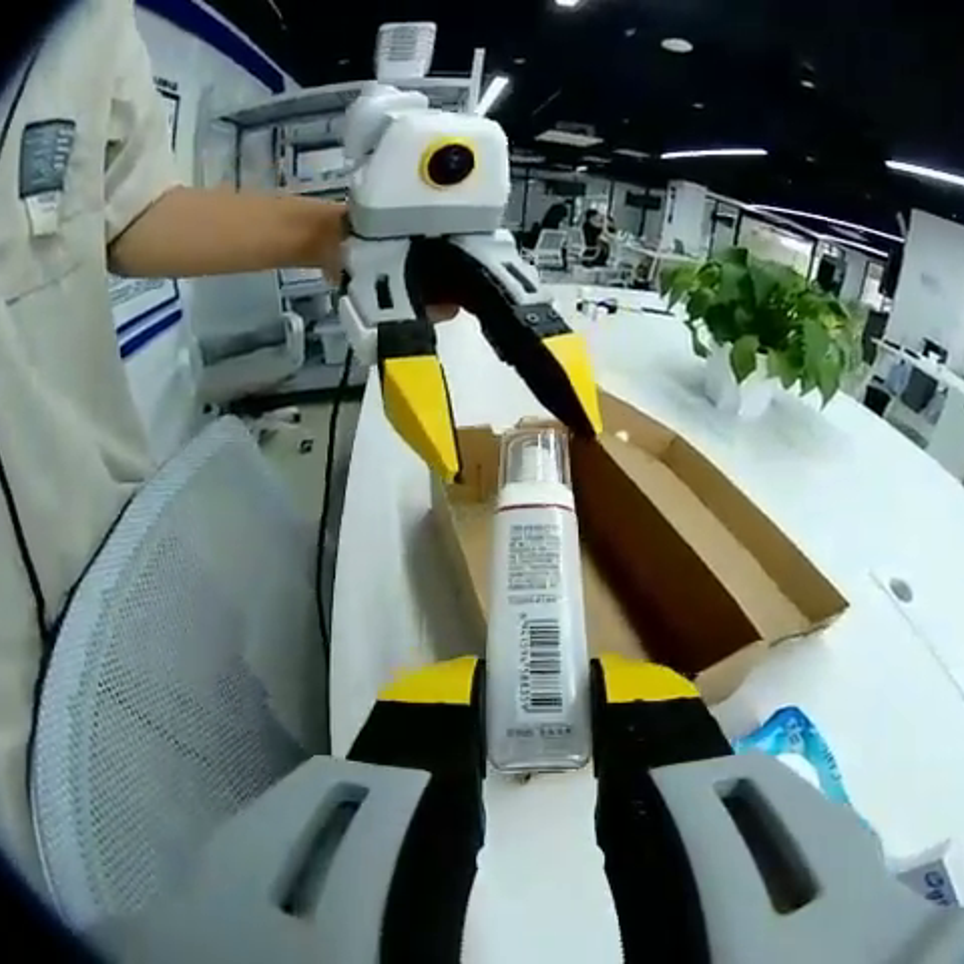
Looking at the picture, what's the actual width of the white pump bottle at x=537, y=593? (Unit: meters) Round it. Leave out the unit. 0.03
Depth-wise, which is further back, the potted plant at x=774, y=312 or the white pump bottle at x=537, y=593? potted plant
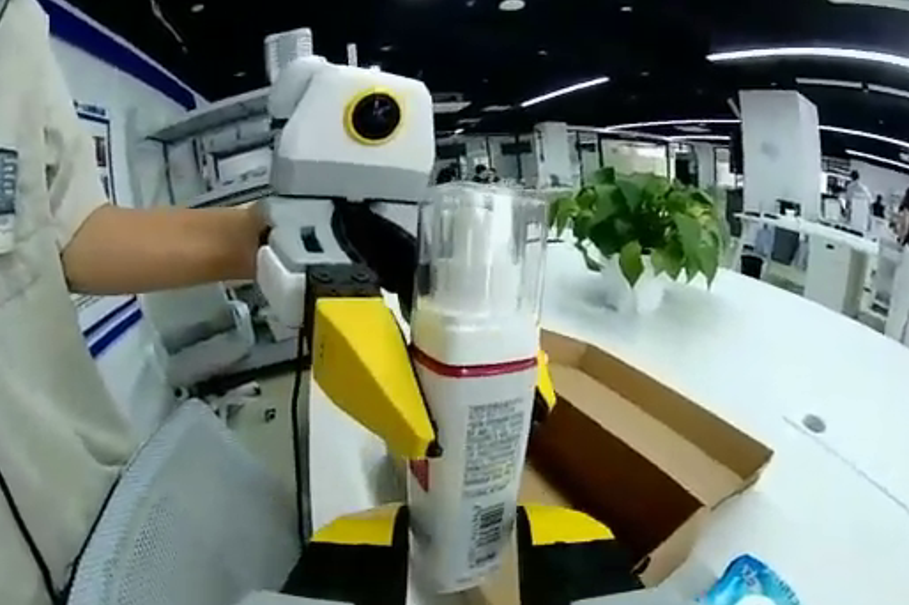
Depth-wise, which is further back, the potted plant at x=635, y=227 or the white bottle at x=467, y=439? potted plant
